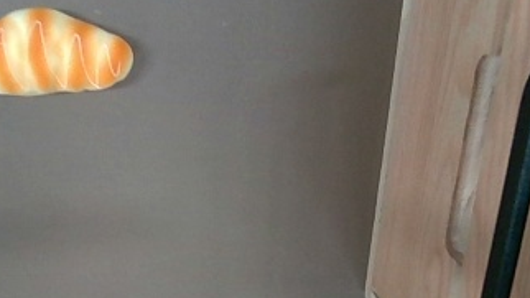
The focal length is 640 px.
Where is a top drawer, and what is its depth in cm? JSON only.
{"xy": [522, 149], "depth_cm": 26.0}
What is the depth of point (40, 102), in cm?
50.8
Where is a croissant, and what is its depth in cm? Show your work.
Pixel: (40, 53)
Edge pixels: (40, 7), (40, 94)
Size in pixels = 94 - 7 = 87 px
Physical size ≈ 6.2 cm
Distance = focal length × physical size / size in pixels = 640 × 6.2 / 87 = 45.6 cm
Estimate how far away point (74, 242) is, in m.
0.55
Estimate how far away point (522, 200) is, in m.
0.26
